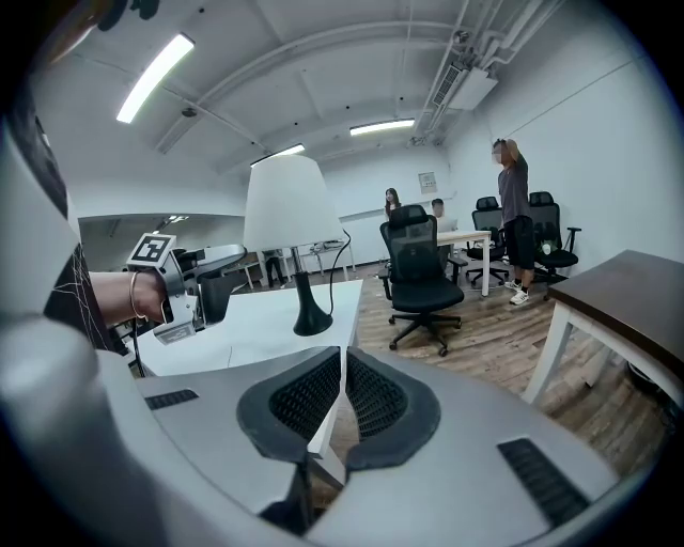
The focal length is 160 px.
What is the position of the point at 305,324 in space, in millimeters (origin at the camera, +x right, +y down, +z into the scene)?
(-89, 126, 346)

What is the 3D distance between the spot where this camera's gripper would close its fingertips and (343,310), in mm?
329

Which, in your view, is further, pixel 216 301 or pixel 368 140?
pixel 368 140

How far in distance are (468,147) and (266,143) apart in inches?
169.67

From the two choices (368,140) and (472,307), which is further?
(368,140)

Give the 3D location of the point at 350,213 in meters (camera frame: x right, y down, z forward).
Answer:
(0.135, -1.434, 4.087)

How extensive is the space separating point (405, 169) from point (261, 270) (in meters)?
5.062

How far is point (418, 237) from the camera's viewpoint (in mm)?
1347

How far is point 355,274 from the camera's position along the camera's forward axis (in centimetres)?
375.3

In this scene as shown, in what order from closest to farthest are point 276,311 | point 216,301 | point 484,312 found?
point 216,301 < point 276,311 < point 484,312

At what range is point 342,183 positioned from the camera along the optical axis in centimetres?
393.9

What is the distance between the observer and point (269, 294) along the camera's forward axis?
72.1cm

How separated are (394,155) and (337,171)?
156.5 cm

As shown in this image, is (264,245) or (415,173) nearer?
(264,245)

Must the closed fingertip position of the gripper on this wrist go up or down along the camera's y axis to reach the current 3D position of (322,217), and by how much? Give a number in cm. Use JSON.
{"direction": "up", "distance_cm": 14.0}

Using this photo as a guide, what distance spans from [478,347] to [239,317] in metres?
1.488

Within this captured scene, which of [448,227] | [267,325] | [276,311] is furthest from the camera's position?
[448,227]

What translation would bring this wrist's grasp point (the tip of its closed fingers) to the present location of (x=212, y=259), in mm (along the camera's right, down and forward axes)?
(-211, -68, 115)

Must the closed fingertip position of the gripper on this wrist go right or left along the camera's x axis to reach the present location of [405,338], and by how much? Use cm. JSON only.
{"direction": "right", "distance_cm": 54.2}

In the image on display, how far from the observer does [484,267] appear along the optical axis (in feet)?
4.800

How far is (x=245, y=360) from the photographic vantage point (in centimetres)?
26.5

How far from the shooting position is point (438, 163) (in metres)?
3.464

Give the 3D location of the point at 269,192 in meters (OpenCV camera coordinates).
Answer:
(-0.127, -0.128, 0.245)

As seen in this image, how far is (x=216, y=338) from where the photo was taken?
363 millimetres

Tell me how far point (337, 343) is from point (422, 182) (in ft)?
15.015

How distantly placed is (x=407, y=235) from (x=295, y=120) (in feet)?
10.612

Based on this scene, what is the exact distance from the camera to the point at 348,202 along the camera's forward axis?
13.219 ft
